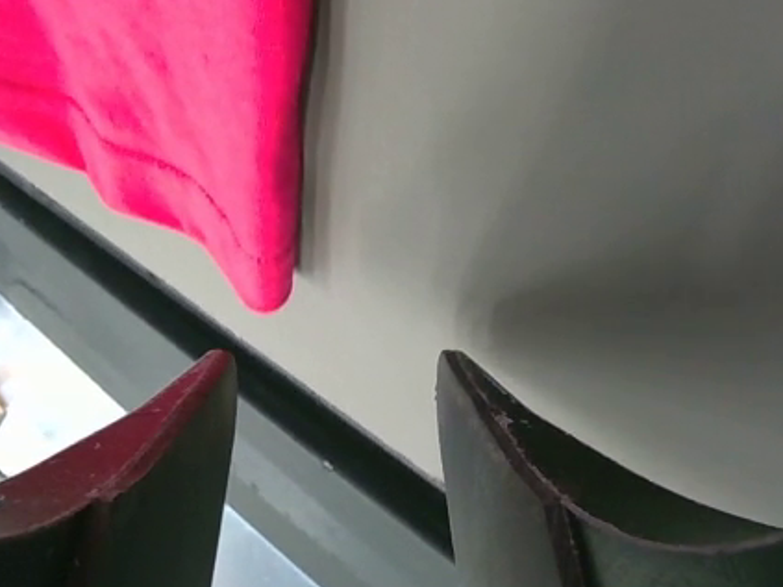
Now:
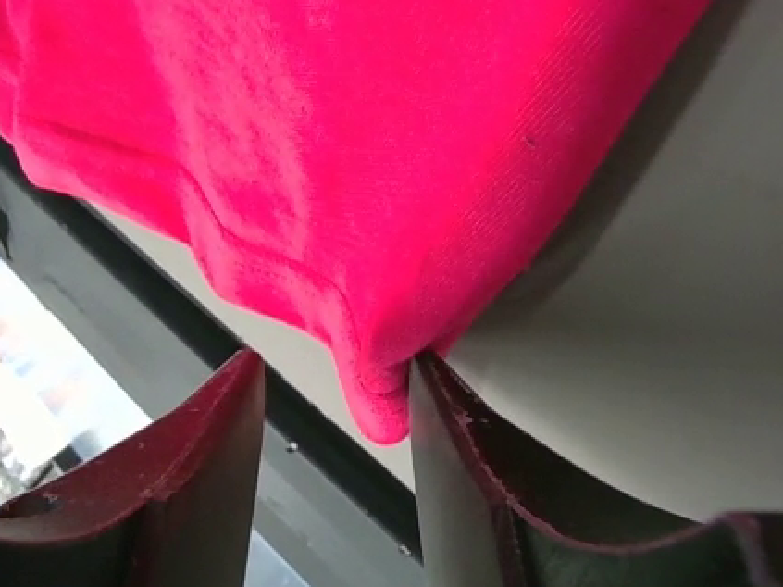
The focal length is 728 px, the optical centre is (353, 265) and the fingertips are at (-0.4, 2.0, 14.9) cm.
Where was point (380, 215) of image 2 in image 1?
[206, 94]
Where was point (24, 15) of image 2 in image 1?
out of view
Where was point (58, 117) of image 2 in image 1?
out of view
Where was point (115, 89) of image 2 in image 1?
[6, 33]
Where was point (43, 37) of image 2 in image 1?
out of view
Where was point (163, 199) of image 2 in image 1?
[58, 129]
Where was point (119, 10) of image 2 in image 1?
out of view
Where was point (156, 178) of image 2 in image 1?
[49, 111]
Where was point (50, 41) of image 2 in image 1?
out of view
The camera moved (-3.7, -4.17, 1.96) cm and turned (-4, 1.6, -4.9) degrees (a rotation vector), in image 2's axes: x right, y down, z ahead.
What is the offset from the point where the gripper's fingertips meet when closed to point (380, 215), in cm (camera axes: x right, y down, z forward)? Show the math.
In image 1: (206, 94)
Lens distortion: small
Without the rotation = (206, 94) rotated by (4, -1.6, 4.9) degrees = (199, 25)
Parallax in y = 25 - 215 = -190 px
Pixels from centre = 25 - 265 = -240 px
Depth = (focal length * move down - pixels from centre * move ahead) / parallax = (728 * (-4.17) - (-240) * 1.96) / (-190) = (-3035.76 - (-470.4)) / (-190) = -2565.36 / (-190) = 13.5 cm
Right of the camera = (x - centre x) * depth / focal length = (380 - 353) * 13.5 / 728 = 0.5 cm
Down from the camera = (y - centre y) * depth / focal length = (215 - 265) * 13.5 / 728 = -0.9 cm
Offset = (right, down, depth) - fingertips = (0.5, -0.9, 13.5) - (-0.4, 2.0, 14.9) = (0.9, -2.9, -1.4) cm
Would closing now pinch that exact spot? no
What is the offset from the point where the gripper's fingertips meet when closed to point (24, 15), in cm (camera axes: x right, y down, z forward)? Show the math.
In image 1: out of view, so can't triangulate
Depth by eye ≈ 16.5 cm
Right of the camera = (x - centre x) * depth / focal length = (24 - 353) * 16.5 / 728 = -7.5 cm
Down from the camera = (y - centre y) * depth / focal length = (15 - 265) * 16.5 / 728 = -5.7 cm
Offset = (right, down, depth) - fingertips = (-7.5, -5.7, 16.5) - (-0.4, 2.0, 14.9) = (-7.1, -7.7, 1.6) cm
Would closing now pinch that exact spot? no
